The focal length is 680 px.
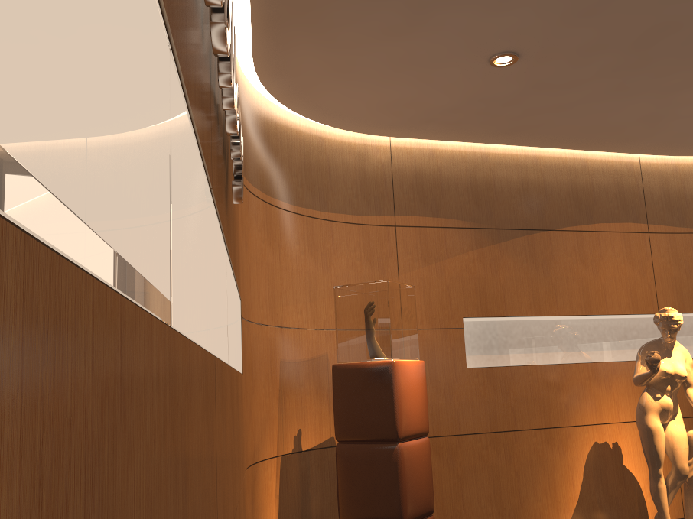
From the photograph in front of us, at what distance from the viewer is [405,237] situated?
5453 millimetres

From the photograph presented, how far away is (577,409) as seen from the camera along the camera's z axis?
18.5 ft

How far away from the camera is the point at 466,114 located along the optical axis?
16.7ft

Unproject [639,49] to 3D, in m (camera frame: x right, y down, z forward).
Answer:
(1.80, -1.29, 4.19)

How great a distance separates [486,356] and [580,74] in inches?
89.4

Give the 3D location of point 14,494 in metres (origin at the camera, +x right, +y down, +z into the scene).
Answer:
(-0.15, 0.11, 0.31)

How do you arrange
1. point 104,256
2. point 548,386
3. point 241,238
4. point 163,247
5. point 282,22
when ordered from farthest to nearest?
point 548,386 → point 241,238 → point 282,22 → point 163,247 → point 104,256

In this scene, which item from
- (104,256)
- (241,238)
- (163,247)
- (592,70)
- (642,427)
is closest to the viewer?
(104,256)

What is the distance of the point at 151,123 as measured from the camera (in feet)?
2.53

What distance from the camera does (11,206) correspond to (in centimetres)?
33

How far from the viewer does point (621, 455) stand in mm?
5673

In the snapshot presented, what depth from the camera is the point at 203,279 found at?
1.39m

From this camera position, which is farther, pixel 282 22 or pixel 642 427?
pixel 642 427

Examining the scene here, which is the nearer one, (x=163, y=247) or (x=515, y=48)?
(x=163, y=247)

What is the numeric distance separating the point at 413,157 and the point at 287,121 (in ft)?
3.87

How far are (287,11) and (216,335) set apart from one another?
93.2 inches

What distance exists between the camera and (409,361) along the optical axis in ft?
14.0

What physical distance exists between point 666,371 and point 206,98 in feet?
15.3

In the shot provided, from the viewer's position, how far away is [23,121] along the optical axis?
0.35m

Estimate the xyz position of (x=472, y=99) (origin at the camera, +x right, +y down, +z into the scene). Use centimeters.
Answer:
(89, -113, 482)

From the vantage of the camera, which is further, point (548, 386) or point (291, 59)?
point (548, 386)

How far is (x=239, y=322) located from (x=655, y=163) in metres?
4.63

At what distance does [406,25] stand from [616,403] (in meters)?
3.76
